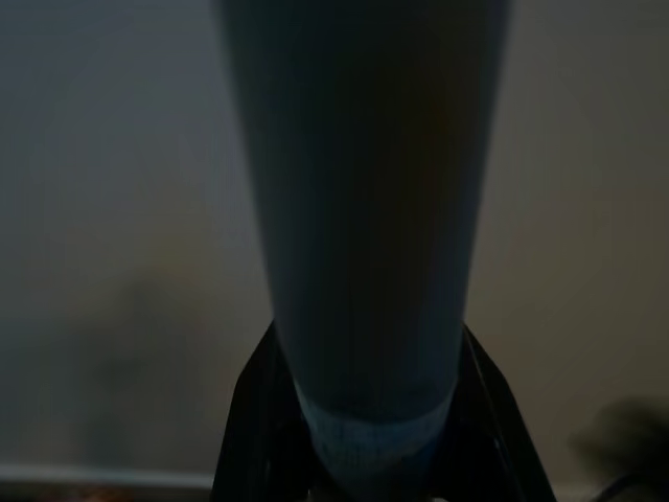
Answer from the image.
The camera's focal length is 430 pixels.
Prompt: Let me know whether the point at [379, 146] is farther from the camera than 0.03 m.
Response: yes

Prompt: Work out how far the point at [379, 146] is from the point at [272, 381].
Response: 0.045 m

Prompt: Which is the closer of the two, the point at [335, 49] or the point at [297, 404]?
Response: the point at [335, 49]

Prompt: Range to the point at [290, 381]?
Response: 0.068 m

